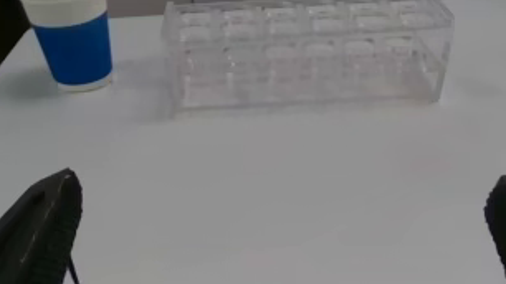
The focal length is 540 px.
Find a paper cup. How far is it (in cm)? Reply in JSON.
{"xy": [65, 2], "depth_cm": 46.2}
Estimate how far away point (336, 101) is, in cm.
47.5
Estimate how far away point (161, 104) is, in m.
0.489
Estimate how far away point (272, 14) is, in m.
0.472
